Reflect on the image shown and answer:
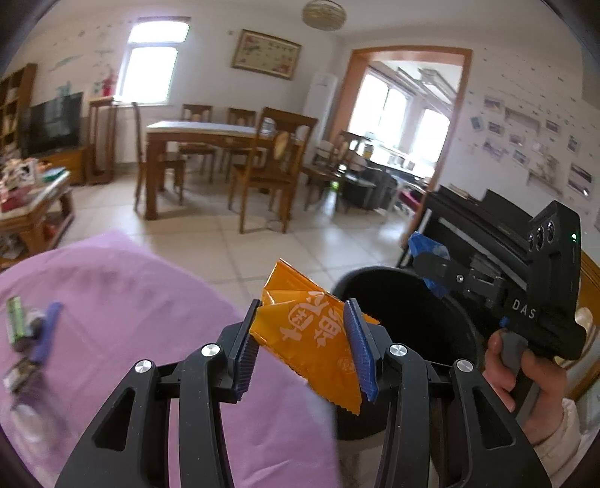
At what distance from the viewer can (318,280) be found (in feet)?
5.172

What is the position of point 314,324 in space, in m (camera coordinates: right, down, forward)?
(0.006, 0.034, 0.105)

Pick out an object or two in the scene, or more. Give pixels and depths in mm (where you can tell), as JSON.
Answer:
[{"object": "blue strip", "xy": [47, 330]}, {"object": "purple cloth", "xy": [149, 300], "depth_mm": 233}, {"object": "cluttered coffee table", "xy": [33, 210]}, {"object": "blue pack", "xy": [428, 247]}, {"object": "black bin", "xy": [412, 311], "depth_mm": 418}, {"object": "green wrapper", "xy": [16, 319]}]

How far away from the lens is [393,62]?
252.2 cm

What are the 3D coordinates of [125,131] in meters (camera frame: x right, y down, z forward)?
(-2.387, -1.624, 2.147)

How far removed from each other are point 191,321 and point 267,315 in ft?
0.577

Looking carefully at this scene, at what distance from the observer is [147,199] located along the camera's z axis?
1598mm

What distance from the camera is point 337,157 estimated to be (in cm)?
268.6

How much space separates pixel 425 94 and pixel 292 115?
3.823 meters

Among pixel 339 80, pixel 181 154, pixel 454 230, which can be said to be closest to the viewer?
pixel 454 230

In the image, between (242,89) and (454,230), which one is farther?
(242,89)

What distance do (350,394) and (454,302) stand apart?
37.8 centimetres

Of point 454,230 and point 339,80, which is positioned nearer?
point 454,230

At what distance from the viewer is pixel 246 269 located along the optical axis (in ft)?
4.858

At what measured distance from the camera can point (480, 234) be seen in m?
1.196

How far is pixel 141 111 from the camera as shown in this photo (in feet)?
7.018

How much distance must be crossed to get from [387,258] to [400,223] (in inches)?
50.91

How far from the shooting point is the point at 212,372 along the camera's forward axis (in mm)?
68
